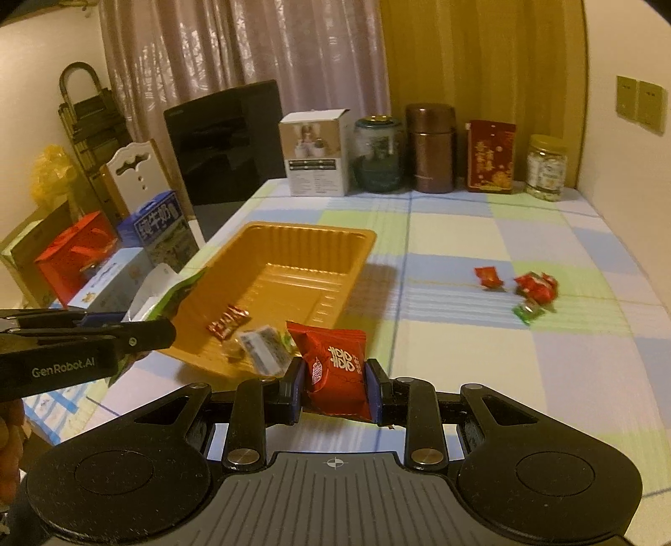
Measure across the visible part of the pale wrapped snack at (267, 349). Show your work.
Physical span: about 4.2 cm
Edges: (251, 360), (282, 341)
Apparent span = sqrt((282 - 251)^2 + (360 - 341)^2) = 36 px
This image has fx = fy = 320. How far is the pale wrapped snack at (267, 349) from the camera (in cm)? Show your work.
Depth = focal length * physical span / apparent span = 320 * 4.2 / 36 = 37.3 cm
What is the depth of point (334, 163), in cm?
63.7
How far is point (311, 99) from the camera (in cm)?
140.8
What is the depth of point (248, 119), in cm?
80.2
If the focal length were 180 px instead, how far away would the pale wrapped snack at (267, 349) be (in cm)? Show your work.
Depth = focal length * physical span / apparent span = 180 * 4.2 / 36 = 21.0 cm
